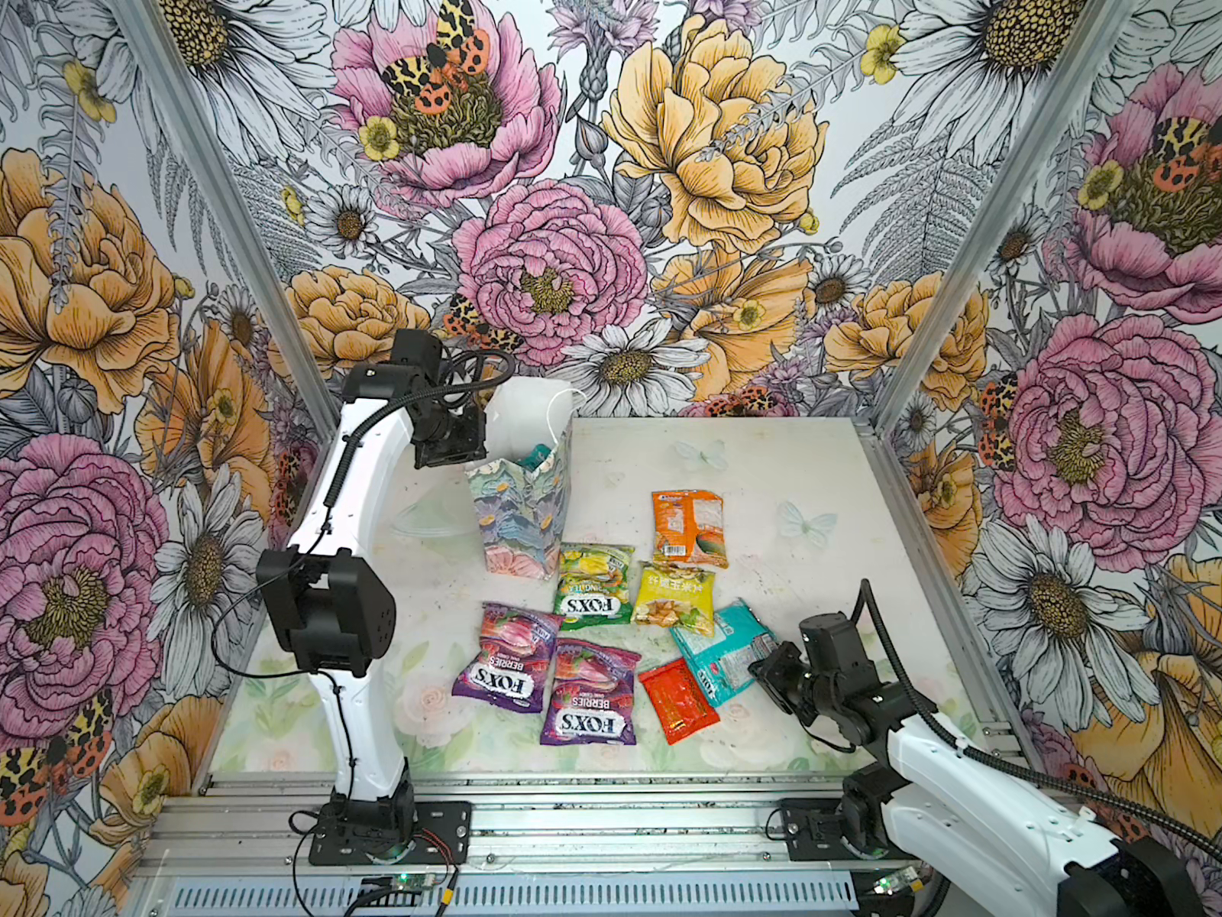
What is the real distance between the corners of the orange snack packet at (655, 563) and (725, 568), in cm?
12.2
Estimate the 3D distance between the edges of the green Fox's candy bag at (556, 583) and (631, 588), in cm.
12.6
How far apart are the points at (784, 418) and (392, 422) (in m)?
0.938
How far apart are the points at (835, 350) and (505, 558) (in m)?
0.757
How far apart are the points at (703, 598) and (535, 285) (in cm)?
61.4
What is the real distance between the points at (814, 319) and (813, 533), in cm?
40.1
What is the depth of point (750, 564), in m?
1.027
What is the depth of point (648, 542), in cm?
103.8
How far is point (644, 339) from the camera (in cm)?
112.0
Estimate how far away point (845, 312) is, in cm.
107.7
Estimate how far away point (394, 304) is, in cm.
106.3
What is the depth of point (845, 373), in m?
1.195
